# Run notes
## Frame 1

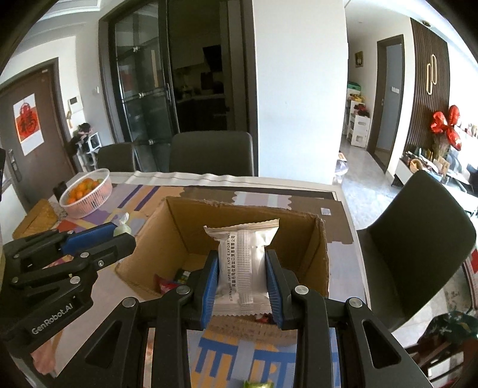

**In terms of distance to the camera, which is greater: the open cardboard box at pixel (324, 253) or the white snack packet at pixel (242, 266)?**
The open cardboard box

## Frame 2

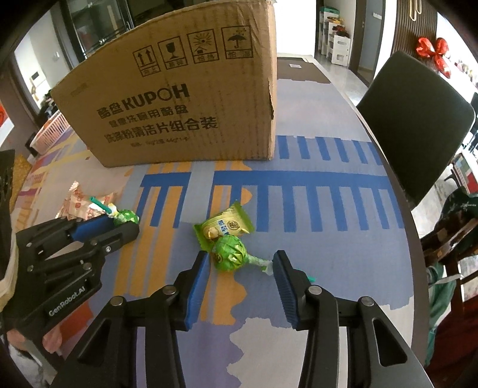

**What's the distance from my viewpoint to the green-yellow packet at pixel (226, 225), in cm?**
13.6 centimetres

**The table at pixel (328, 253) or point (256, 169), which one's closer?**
The table at pixel (328, 253)

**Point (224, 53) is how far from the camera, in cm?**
8.4 centimetres

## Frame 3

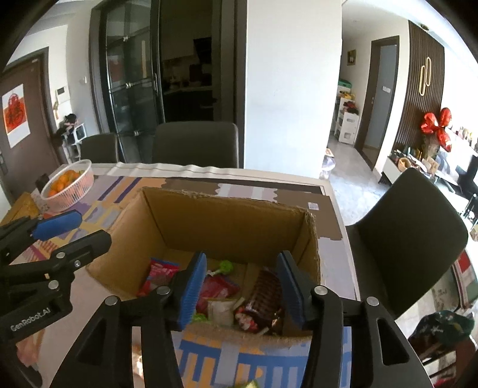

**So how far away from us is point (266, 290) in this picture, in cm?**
25.6 centimetres

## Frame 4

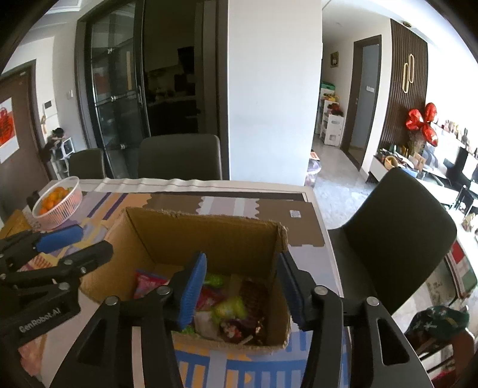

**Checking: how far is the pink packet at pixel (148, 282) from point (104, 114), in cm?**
188.4 centimetres

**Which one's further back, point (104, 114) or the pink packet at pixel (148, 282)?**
Point (104, 114)

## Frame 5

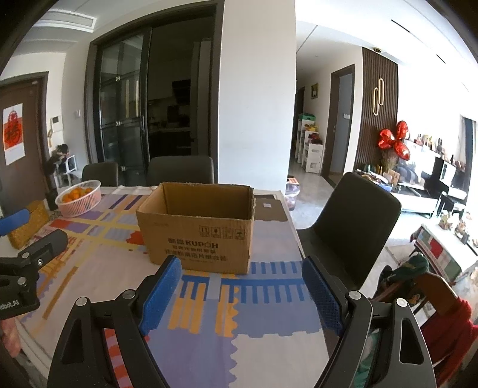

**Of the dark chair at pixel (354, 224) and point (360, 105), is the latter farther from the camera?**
Yes

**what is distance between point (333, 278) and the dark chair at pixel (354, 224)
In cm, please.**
68.1 centimetres

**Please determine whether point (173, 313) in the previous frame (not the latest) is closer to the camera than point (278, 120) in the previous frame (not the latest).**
Yes

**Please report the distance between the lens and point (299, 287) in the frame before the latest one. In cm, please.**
8.1 centimetres

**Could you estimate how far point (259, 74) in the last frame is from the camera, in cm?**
115.3 centimetres

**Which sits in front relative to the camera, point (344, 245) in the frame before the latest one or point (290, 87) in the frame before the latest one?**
Point (344, 245) in the frame before the latest one

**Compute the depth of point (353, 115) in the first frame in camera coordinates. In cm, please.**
264.0 centimetres

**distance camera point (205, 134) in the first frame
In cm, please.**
70.2 centimetres

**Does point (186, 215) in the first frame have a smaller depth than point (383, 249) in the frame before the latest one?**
Yes

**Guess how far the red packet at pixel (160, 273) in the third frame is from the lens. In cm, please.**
24.2 centimetres

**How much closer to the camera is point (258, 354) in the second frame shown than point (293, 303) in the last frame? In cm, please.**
21.6 centimetres

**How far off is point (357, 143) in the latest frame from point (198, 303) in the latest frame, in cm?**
258.1 centimetres

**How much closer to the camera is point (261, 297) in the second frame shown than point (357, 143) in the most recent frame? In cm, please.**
190.7 centimetres

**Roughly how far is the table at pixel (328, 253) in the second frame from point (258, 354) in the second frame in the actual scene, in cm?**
9.4 centimetres

